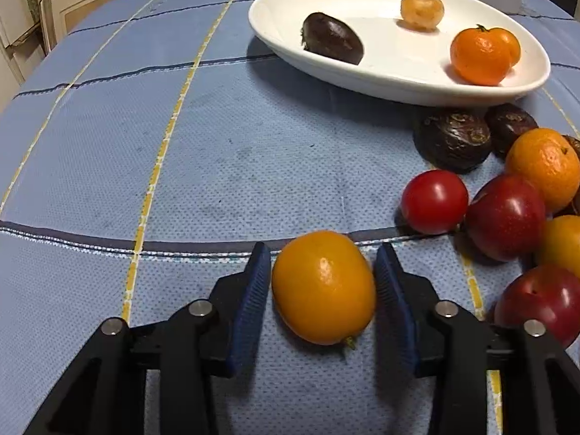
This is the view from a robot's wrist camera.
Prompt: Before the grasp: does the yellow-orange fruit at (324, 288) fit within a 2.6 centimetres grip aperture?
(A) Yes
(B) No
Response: B

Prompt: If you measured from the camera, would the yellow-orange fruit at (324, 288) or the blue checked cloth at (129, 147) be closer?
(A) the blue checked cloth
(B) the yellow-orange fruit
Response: B

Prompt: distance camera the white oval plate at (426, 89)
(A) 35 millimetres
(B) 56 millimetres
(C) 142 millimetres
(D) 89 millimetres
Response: C

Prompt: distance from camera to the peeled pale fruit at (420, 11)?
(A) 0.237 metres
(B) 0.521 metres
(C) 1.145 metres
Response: A

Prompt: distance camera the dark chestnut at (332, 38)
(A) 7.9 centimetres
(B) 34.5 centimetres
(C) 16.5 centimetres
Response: C

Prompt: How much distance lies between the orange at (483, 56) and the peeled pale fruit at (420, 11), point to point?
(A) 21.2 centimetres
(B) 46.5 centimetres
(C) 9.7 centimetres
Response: C

